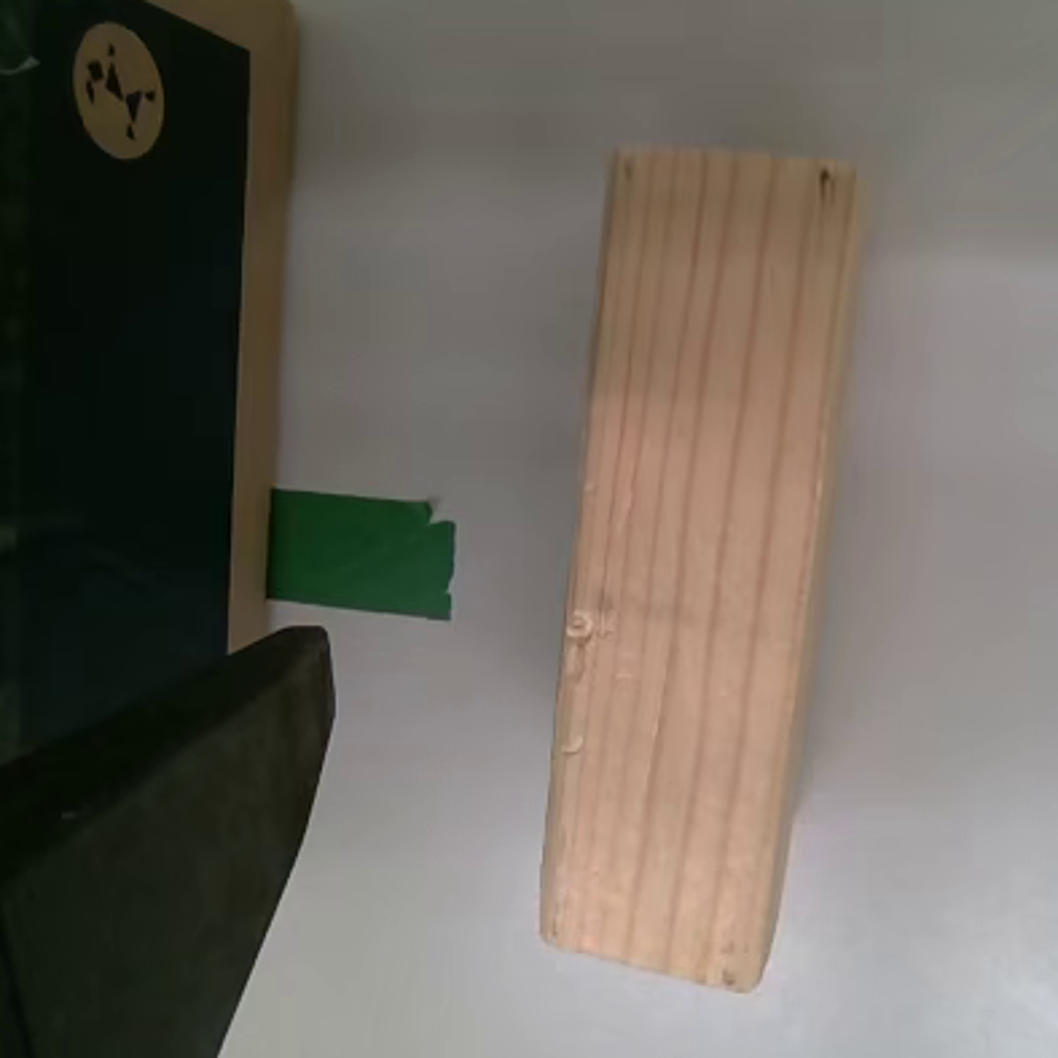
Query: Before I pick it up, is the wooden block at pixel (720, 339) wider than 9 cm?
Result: No.
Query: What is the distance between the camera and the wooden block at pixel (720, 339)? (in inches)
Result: Approx. 6.1 in.
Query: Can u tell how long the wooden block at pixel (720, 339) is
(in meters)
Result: Approx. 0.128 m.
